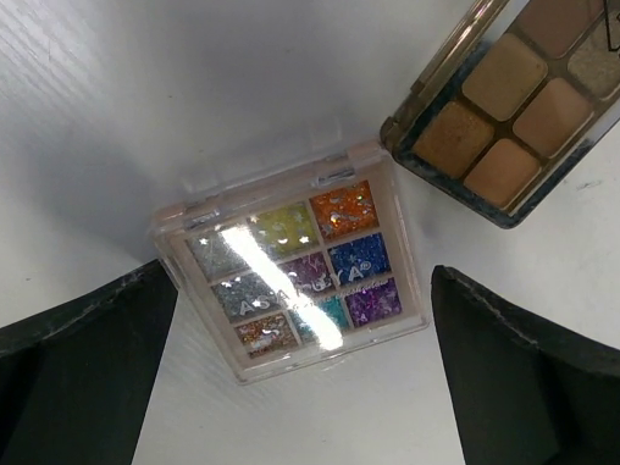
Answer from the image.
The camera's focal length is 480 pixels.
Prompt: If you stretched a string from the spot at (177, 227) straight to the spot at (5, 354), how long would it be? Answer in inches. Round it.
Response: 3 inches.

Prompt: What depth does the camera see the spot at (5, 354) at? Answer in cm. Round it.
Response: 8 centimetres.

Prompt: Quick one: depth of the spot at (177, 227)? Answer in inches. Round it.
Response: 6 inches.

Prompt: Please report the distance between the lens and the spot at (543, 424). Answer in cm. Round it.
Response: 7 centimetres.

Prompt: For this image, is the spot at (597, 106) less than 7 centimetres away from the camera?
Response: No.

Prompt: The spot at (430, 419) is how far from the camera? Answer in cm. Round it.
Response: 22 centimetres.

